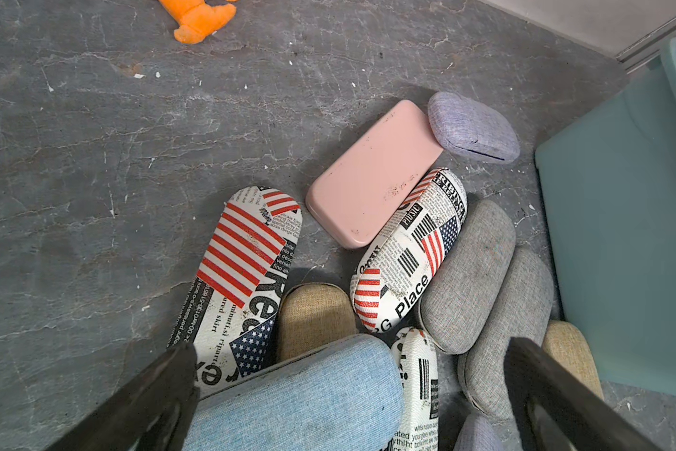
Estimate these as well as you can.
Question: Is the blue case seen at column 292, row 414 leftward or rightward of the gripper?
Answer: left

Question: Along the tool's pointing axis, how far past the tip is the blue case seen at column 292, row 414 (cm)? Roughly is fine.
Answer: about 4 cm

